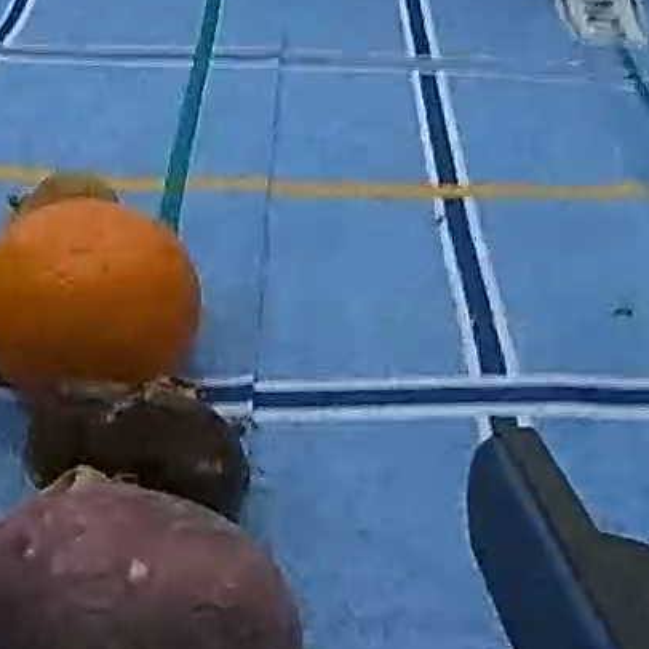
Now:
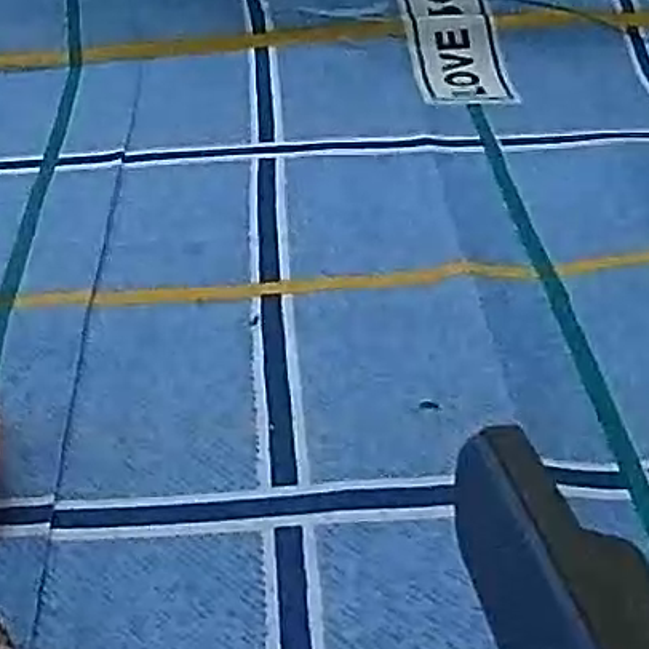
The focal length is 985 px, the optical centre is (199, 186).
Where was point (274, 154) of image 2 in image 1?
[433, 69]
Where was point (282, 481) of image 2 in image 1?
[490, 371]
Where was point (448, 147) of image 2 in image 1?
[600, 81]
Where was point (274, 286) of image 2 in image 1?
[454, 189]
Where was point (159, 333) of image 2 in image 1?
[342, 224]
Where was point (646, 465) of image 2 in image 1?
out of view
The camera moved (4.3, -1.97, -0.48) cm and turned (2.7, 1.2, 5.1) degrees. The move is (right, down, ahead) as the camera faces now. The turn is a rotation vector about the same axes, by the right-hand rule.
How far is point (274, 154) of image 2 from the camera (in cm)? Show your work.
Same point in image 1: (433, 69)
Lens distortion: too large to triangulate
Depth ≈ 32.9 cm
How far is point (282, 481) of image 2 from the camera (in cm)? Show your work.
Same point in image 1: (490, 371)
Lens distortion: too large to triangulate
Depth ≈ 20.3 cm
